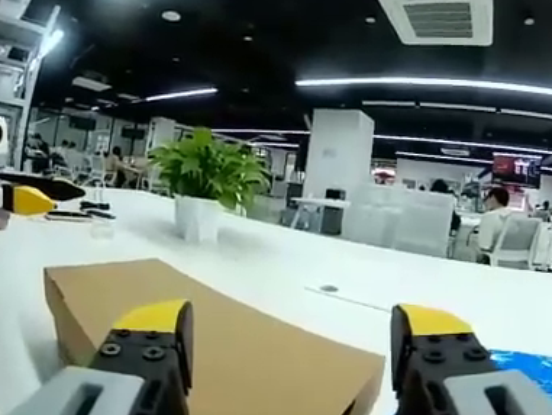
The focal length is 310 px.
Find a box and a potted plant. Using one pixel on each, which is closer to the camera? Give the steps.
Box: at (281, 396), depth ≈ 14.3 cm
Potted plant: at (207, 173), depth ≈ 82.7 cm
Compare the depths: 14.3 < 82.7
Closer to the camera: box
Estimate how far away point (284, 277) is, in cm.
64.6
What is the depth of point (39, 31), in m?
1.494
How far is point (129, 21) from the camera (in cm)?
303.1
